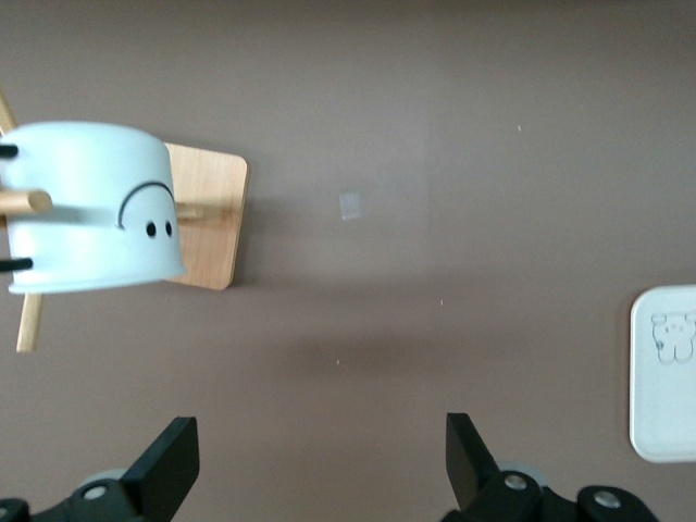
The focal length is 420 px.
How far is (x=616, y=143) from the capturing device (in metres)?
0.49

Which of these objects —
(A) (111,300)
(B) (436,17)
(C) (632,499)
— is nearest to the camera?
(C) (632,499)

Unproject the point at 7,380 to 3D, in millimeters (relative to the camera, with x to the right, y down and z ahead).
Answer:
(-438, 146, 532)

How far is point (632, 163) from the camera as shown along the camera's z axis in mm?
492

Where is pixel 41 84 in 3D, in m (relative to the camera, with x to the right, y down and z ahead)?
(-0.365, -0.214, 0.492)

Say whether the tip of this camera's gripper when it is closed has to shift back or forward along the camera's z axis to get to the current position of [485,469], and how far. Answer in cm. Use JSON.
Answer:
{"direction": "back", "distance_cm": 5.0}

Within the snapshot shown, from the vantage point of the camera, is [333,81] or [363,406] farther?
[363,406]

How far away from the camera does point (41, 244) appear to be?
21.8 cm

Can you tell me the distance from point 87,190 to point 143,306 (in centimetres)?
33.3

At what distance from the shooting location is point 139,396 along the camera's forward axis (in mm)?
530

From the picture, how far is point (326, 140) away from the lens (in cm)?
49.4

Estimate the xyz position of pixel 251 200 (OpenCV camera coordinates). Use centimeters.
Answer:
(-11.9, -7.8, 50.3)

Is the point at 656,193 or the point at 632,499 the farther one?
the point at 656,193

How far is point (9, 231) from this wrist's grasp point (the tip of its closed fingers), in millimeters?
201

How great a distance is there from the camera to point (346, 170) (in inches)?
19.59

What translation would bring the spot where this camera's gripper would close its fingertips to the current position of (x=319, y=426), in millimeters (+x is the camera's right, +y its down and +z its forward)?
(-31, 141, 366)

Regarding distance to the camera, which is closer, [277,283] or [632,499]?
[632,499]

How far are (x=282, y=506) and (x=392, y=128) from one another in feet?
1.62

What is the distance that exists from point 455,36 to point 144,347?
1.731 ft

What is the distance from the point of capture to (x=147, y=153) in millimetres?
244

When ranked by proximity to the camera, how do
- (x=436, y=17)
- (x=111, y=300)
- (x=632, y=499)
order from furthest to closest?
(x=111, y=300) > (x=436, y=17) > (x=632, y=499)

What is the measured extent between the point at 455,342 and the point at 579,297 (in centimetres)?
15.9

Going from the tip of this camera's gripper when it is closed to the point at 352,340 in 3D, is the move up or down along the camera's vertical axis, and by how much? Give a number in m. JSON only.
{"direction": "down", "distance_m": 0.030}

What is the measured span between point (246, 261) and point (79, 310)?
0.722ft

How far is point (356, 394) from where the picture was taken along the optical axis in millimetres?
525

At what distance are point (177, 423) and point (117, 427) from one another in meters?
0.48

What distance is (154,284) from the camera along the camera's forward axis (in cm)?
51.5
